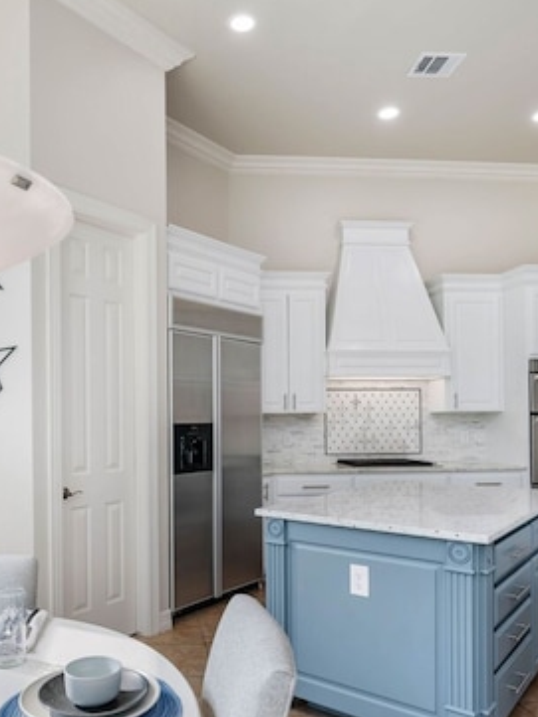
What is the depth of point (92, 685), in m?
1.21
